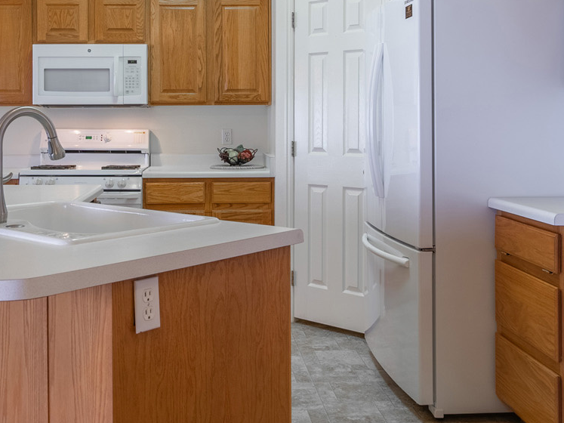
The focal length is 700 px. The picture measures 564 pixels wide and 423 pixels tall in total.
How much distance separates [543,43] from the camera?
2.80m

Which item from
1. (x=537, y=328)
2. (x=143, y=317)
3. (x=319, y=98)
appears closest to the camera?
(x=143, y=317)

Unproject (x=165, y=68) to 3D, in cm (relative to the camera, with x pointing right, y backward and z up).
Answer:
(-78, -448, 96)

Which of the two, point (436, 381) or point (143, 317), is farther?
point (436, 381)

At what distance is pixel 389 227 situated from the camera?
10.2 feet

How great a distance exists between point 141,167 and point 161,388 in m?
3.25

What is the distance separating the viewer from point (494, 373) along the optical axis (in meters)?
2.92

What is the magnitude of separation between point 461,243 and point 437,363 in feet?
1.58

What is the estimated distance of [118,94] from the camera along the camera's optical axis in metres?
4.43

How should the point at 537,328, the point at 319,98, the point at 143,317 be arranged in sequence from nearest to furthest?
the point at 143,317
the point at 537,328
the point at 319,98

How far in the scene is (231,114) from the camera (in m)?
4.84

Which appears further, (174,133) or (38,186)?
(174,133)

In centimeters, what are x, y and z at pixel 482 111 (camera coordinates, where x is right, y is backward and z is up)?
(78, -278, 40)

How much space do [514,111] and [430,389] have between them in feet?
3.76

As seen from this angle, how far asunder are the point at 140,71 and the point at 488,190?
249 centimetres

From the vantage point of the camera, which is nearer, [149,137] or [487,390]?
[487,390]

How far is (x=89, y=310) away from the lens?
1415mm

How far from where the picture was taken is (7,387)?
163 cm

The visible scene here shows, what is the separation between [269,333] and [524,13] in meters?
1.76

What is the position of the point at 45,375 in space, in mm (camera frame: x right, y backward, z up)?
(-519, -1529, -351)

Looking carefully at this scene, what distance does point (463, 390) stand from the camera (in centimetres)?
292

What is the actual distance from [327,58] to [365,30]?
55 centimetres

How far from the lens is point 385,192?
10.3ft
